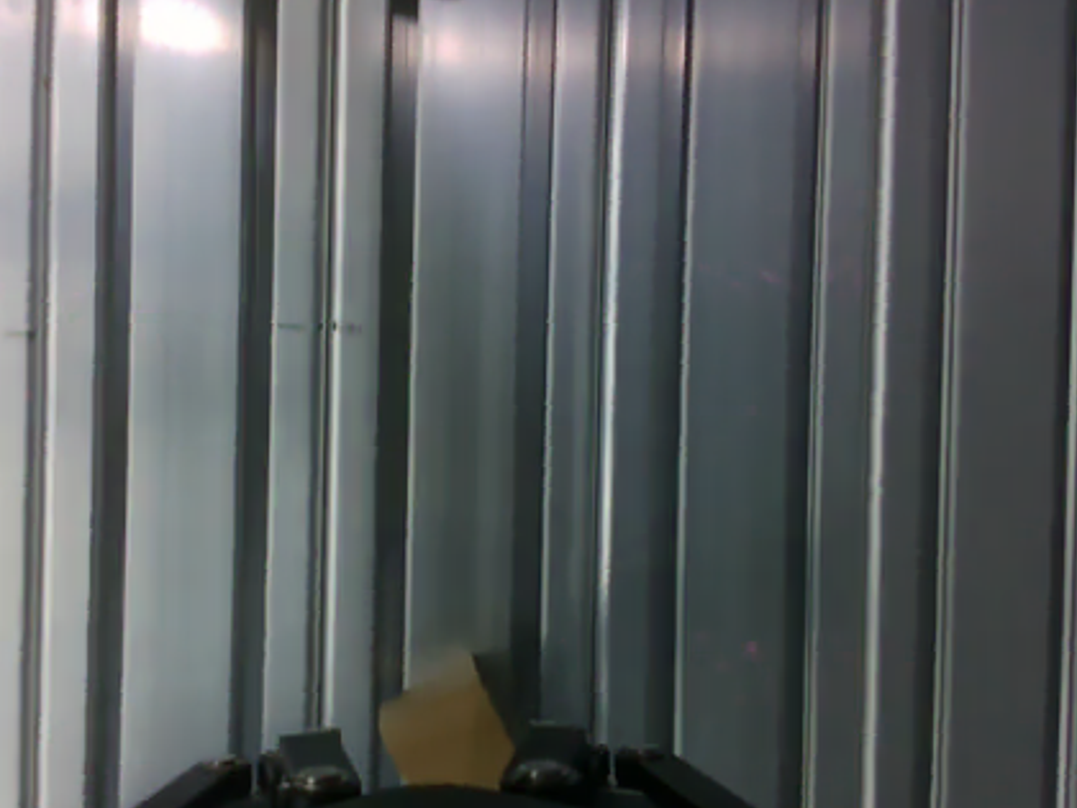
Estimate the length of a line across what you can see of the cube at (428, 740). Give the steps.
True size ≈ 3.1 cm
Edge pixels: (392, 758), (496, 709)
Apparent size = √((496 − 392)² + (758 − 709)²) = 115 px
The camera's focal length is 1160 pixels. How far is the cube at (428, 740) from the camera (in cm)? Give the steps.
Distance = focal length × true size / apparent size = 1160 × 3.1 / 115 = 31.3 cm
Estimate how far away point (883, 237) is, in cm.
33.6
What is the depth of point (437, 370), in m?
0.332
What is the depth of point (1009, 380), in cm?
33.8
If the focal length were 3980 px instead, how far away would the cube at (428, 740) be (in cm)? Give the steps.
Distance = focal length × true size / apparent size = 3980 × 3.1 / 115 = 107.3 cm
